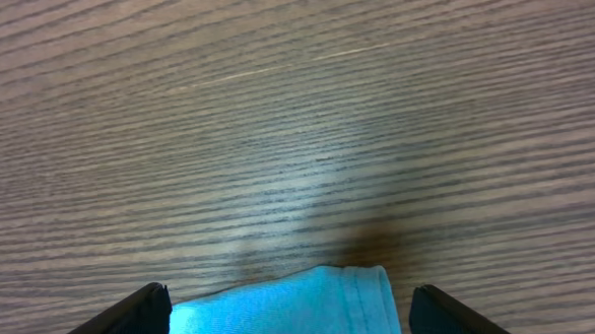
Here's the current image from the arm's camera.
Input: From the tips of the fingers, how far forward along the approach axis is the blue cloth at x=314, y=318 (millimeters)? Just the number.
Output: 30
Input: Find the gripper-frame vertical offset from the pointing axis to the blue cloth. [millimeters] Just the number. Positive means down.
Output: +38
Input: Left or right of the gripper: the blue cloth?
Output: right
